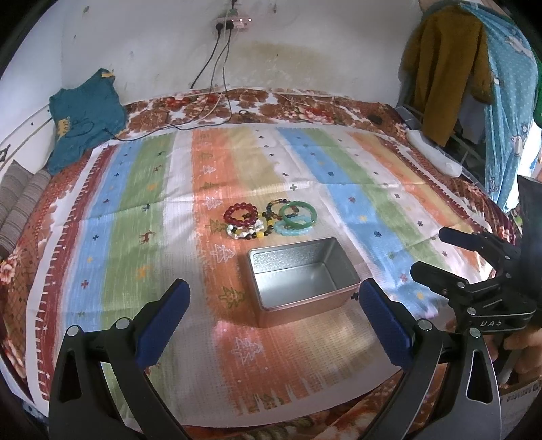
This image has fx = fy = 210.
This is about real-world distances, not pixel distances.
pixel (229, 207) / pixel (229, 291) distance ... 7.4in
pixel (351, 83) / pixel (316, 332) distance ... 51.8in
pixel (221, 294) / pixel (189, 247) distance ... 4.2in
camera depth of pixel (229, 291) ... 11.6in
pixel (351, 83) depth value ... 39.4in
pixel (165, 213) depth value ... 15.0in
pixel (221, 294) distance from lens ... 11.3in
